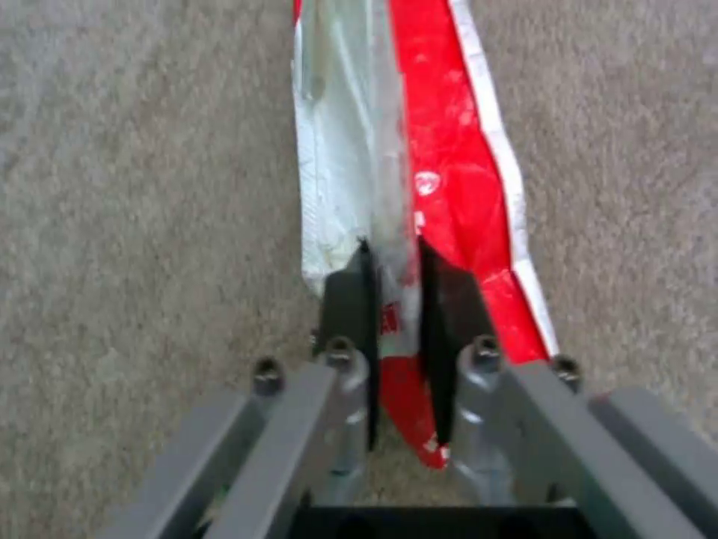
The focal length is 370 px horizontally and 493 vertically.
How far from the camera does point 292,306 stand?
0.392ft

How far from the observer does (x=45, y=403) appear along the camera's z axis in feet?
0.35

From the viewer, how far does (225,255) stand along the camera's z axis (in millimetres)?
120

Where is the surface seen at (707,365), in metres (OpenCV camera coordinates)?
(0.127, 0.026, 0.132)

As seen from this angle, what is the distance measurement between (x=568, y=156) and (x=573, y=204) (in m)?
0.01

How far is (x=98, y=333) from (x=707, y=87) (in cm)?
24.0

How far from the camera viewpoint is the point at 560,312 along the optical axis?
0.13 metres

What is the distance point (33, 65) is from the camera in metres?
0.12

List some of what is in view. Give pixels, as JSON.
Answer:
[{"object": "packet", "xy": [449, 172]}]

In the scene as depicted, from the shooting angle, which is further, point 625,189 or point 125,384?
point 625,189

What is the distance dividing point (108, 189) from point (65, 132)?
0.02 meters

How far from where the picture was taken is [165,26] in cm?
12.9

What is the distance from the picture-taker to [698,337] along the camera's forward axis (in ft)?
0.44

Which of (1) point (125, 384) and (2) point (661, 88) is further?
(2) point (661, 88)

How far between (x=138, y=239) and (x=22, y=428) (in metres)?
0.05

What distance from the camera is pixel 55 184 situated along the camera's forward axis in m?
0.12

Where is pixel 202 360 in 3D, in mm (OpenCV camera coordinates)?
(-49, 21, 114)
